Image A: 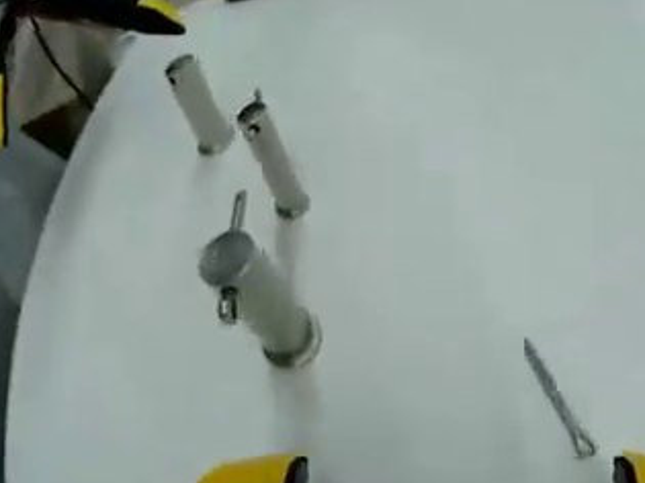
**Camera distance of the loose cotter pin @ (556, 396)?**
0.135m.

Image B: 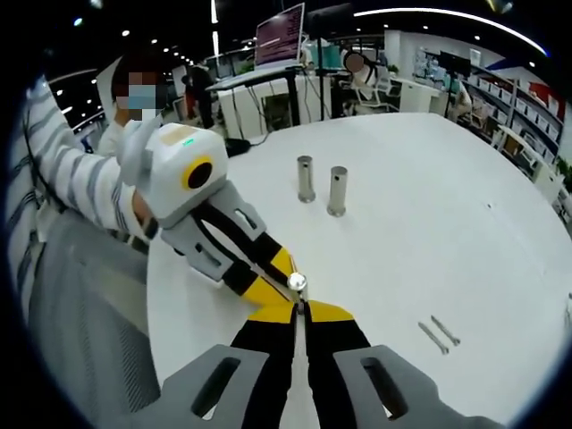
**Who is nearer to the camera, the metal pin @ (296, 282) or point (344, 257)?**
The metal pin @ (296, 282).

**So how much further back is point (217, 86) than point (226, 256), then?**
0.314m.

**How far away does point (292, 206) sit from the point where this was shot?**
0.268m.

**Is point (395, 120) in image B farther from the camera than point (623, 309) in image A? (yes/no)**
Yes.

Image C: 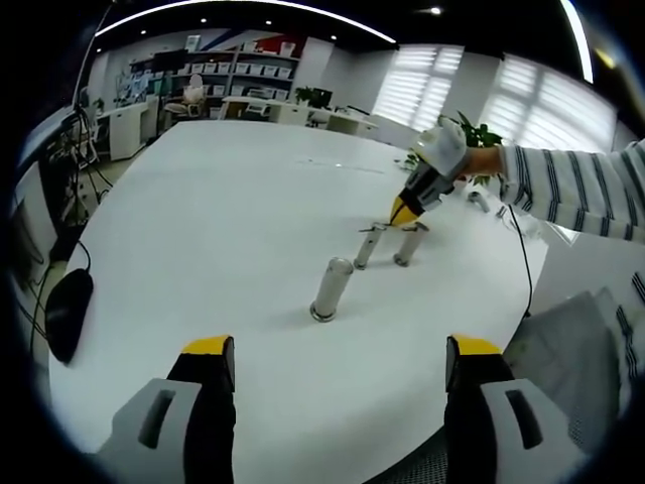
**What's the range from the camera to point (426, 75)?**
2.415m.

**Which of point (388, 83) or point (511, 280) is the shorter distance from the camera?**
Point (511, 280).

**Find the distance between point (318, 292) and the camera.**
0.183m.

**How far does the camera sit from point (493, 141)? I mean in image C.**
0.641m.

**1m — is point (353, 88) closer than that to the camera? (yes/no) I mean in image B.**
No.

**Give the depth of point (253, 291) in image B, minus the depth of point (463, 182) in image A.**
-0.067m.

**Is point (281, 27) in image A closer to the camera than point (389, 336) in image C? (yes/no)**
No.

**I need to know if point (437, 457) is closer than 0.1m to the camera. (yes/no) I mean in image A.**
No.

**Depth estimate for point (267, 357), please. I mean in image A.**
0.178m.

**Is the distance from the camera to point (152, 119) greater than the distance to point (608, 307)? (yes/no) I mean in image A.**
Yes.

